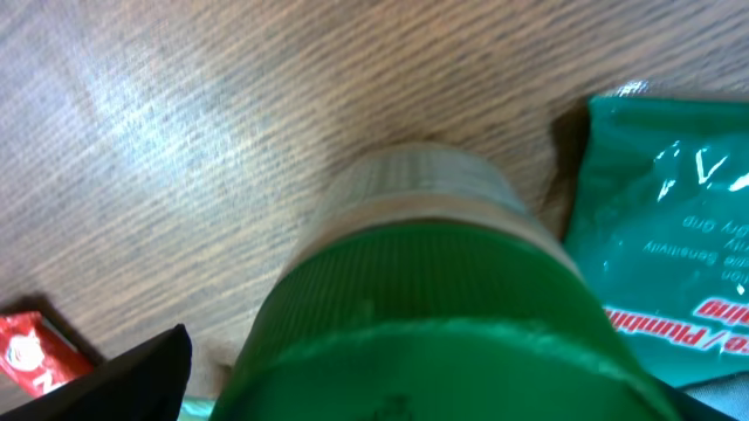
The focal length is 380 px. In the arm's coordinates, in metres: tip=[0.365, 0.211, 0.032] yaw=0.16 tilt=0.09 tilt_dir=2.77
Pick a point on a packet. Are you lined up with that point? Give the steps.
Packet: at (657, 243)
Spot straight below the gripper: (380, 263)
Offset right in the picture ≈ 0.078 m
Offset up in the picture ≈ 0.020 m
Picture right, in the arm's axes = (cos(yaw), sin(yaw)) = (cos(0.16), sin(0.16)) = (0.987, 0.159)
Picture up, in the arm's axes = (-sin(yaw), cos(yaw)) = (-0.159, 0.987)
Move = offset right × picture right + offset up × picture up = 0.078 × (0.987, 0.159) + 0.020 × (-0.159, 0.987) = (0.074, 0.032) m
Target = tip + move = (0.365, 0.211) + (0.074, 0.032) = (0.439, 0.243) m
Distance to move = √(0.074² + 0.032²) = 0.081 m
Lined up (within 0.02 m)? 0.081 ≥ 0.02, so no
